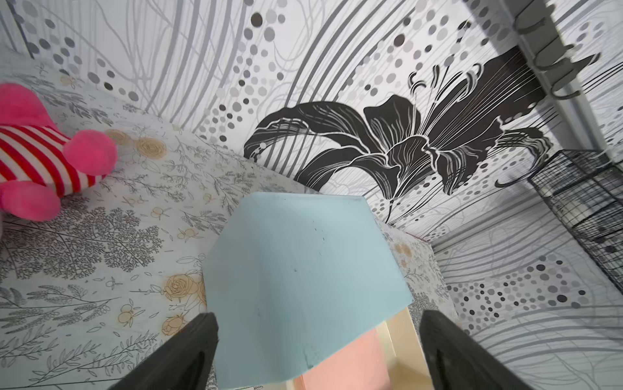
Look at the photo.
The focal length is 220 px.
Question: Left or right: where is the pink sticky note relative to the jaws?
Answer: I'd say right.

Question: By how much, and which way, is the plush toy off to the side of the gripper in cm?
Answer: Best guess: 24.4 cm left.

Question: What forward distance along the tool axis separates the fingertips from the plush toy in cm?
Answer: Still 13.4 cm.

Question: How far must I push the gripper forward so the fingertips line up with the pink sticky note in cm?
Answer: 5.5 cm ahead.

